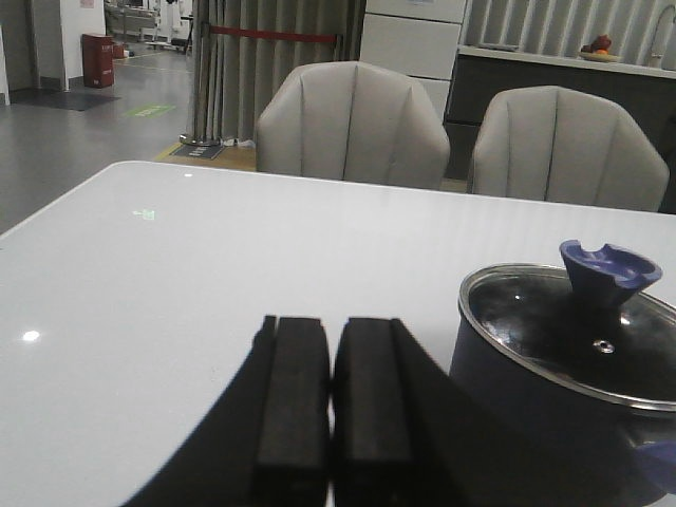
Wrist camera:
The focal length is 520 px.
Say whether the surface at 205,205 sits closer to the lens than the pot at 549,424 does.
No.
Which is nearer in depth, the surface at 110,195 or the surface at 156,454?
surface at 156,454
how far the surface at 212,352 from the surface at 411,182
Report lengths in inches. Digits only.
37.7
